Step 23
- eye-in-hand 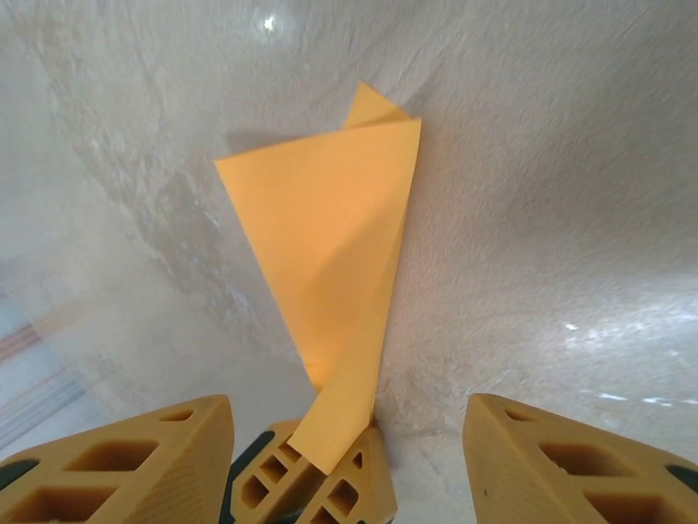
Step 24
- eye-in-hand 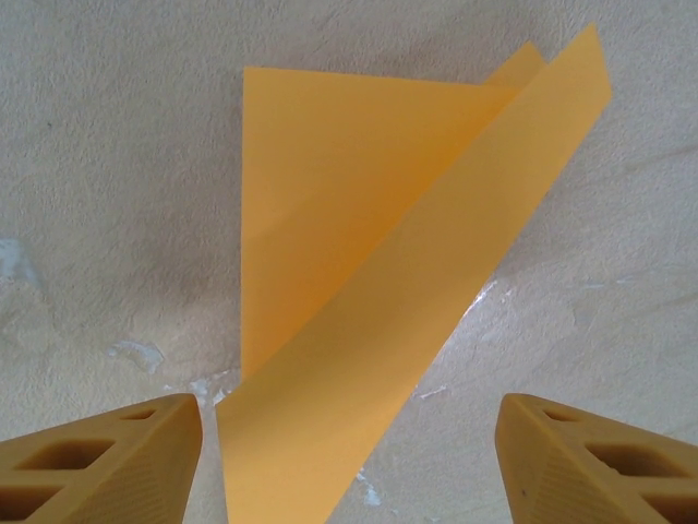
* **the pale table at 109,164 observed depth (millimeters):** 105
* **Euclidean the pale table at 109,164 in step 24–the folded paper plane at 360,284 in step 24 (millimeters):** 69
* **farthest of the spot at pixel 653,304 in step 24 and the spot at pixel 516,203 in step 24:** spot at pixel 653,304 in step 24
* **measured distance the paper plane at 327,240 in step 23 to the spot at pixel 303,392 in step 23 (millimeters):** 106
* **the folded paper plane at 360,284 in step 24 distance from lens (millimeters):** 92
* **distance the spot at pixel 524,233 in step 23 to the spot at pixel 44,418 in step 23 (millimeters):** 723
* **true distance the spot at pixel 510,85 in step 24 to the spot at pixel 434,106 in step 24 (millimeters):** 20
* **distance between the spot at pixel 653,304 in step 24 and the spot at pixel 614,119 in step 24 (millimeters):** 57
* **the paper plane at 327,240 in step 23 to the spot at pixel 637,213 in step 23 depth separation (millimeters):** 58
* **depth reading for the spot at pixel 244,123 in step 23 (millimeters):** 155
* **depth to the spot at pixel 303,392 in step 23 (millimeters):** 225
